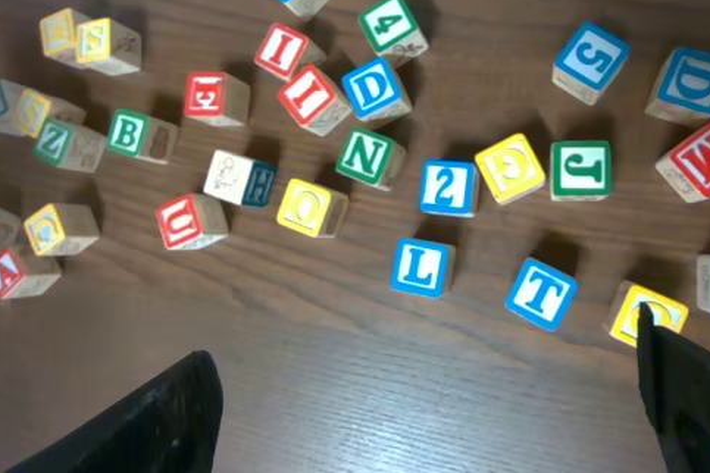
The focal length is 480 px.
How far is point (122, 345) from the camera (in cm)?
35.5
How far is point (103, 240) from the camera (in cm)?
36.6
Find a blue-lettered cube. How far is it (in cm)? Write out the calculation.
Location: (591, 59)
Endpoints: (567, 46), (612, 79)
Span in the image = √((612 − 567)² + (79 − 46)²) = 56 px
Actual span ≈ 3.1 cm
Distance from the camera = focal length × actual span ÷ span in the image = 480 × 3.1 ÷ 56 = 26.6 cm
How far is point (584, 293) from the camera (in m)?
0.280
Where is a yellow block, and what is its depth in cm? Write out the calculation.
Location: (510, 165)
Endpoints: (498, 144), (523, 194)
Span in the image = √((523 − 498)² + (194 − 144)²) = 56 px
Actual span ≈ 3.1 cm
Distance from the camera = focal length × actual span ÷ span in the image = 480 × 3.1 ÷ 56 = 26.6 cm
